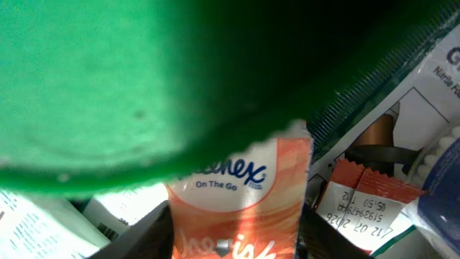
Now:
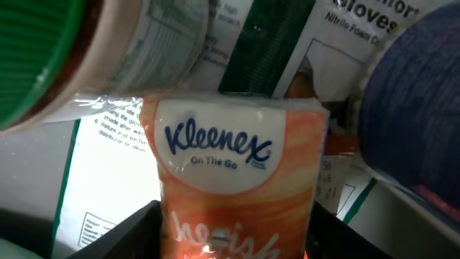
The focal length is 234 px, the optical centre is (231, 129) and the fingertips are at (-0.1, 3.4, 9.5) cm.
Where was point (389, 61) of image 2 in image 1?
out of view
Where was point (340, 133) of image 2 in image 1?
[401, 178]
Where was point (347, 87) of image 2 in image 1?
[425, 139]
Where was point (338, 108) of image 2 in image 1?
[409, 156]
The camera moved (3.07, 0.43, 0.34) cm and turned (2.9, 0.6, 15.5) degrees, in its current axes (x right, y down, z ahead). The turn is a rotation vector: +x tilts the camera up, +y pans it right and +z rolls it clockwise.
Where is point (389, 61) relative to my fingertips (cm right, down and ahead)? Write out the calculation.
Same point in image 1: out of view, so can't triangulate
Depth: about 7.6 cm
Right of the camera = (x - centre x) * depth / focal length = (389 - 231) * 7.6 / 234 = 5.1 cm
Down from the camera = (y - centre y) * depth / focal length = (61 - 129) * 7.6 / 234 = -2.2 cm
Offset = (right, down, depth) - fingertips = (5.1, -2.2, 7.6) - (-0.1, 3.4, 9.5) = (5.2, -5.6, -1.9) cm
If I closed now, would that point be between the fingertips? no
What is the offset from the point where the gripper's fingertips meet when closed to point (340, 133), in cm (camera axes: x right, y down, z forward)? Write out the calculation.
Same point in image 1: (401, 178)
Lens distortion: small
Corrected for the turn = (401, 178) rotated by (-2.9, -0.6, -15.5) degrees = (407, 143)
Disparity in x = 407 - 340 = 67 px
Pixels from centre = 407 - 231 = 176 px
Depth = (focal length * move right - pixels from centre * move ahead) / disparity = (234 * 3.07 - 176 * 0.34) / 67 = (718.38 - 59.84) / 67 = 658.54 / 67 = 9.8 cm
Right of the camera = (x - centre x) * depth / focal length = (340 - 231) * 9.8 / 234 = 4.6 cm
Down from the camera = (y - centre y) * depth / focal length = (133 - 129) * 9.8 / 234 = 0.2 cm
Offset = (right, down, depth) - fingertips = (4.6, 0.2, 9.8) - (-0.1, 3.4, 9.5) = (4.7, -3.2, 0.3) cm
If I closed now, would that point be between the fingertips? no
